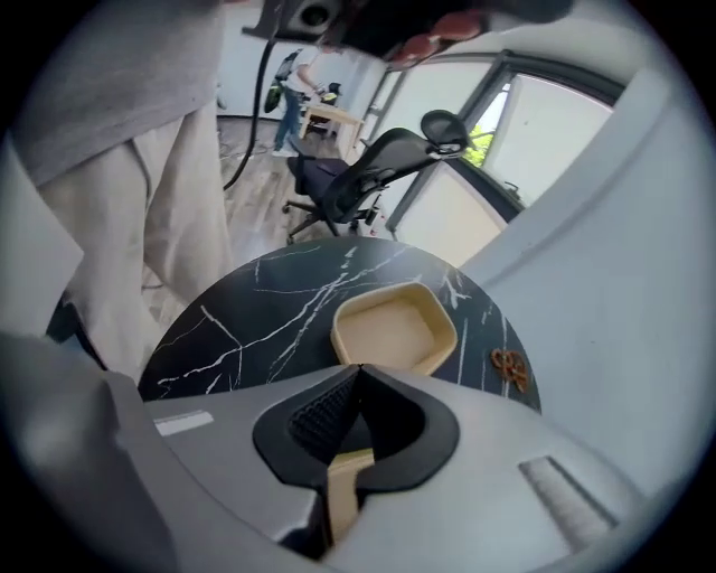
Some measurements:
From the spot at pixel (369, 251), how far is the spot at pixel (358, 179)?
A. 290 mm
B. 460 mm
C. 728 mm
C
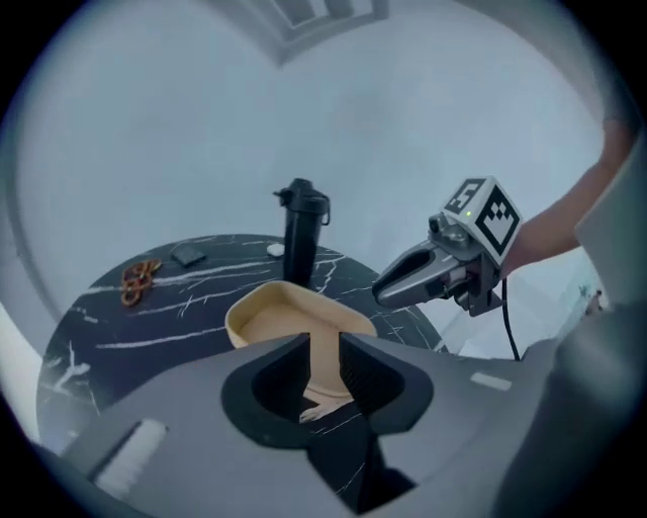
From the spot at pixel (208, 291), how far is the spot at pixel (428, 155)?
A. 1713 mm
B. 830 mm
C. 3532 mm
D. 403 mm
B
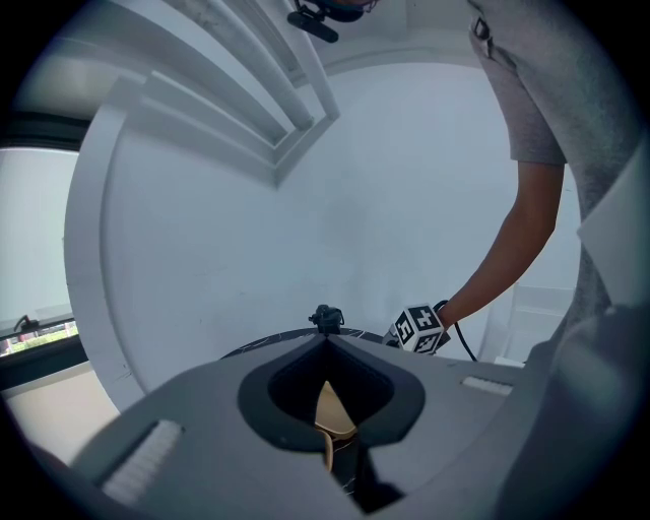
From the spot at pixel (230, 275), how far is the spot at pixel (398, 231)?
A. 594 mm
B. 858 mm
B
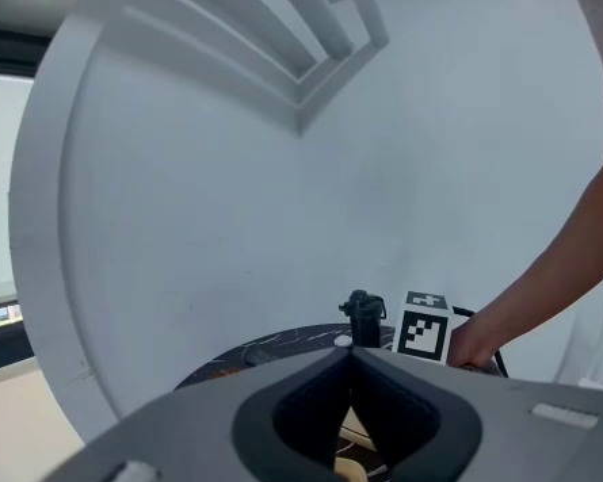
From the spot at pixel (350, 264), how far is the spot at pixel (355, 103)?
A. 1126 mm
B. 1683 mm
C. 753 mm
C
